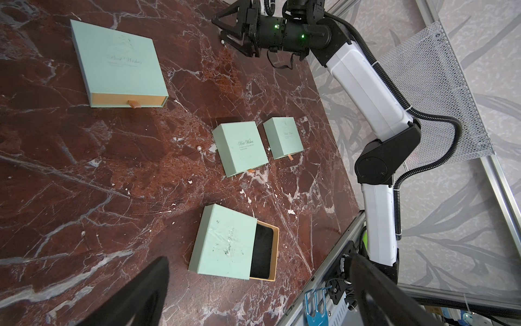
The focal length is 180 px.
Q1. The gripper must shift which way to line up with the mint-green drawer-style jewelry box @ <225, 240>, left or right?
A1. left

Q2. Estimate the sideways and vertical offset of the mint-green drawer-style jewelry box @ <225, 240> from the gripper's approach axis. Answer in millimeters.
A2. 52 millimeters to the left and 140 millimeters down

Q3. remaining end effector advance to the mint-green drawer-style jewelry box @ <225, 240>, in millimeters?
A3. 140 millimeters

